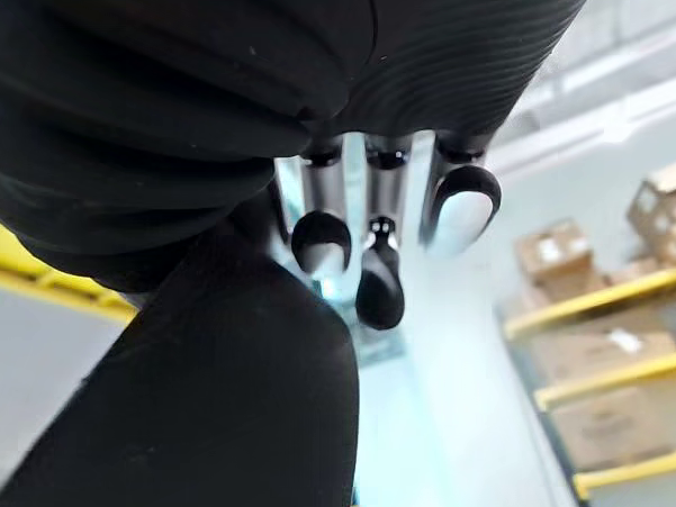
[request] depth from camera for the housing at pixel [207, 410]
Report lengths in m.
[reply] About 0.063 metres from the camera.
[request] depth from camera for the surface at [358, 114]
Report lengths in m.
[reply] About 0.078 metres from the camera.
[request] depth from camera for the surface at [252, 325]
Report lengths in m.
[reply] About 0.079 metres from the camera.
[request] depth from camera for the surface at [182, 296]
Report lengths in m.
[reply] About 0.071 metres from the camera.
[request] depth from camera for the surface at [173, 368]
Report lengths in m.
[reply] About 0.063 metres from the camera.
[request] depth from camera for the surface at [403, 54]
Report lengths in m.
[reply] About 0.061 metres from the camera.
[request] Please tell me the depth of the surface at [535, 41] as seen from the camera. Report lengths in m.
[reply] Somewhere near 0.063 metres.
